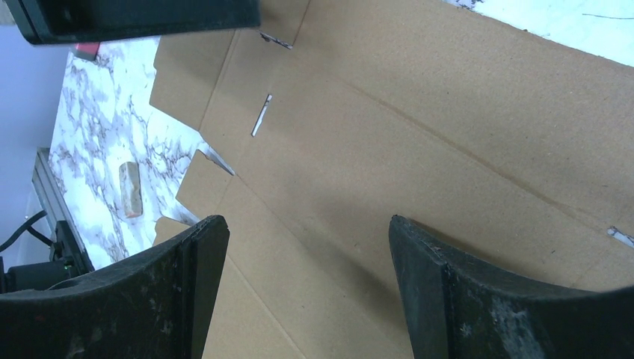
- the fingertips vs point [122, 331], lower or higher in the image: higher
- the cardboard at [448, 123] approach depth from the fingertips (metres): 0.027
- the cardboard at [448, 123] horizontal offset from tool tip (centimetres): right: 6.1
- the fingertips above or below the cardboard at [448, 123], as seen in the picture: below
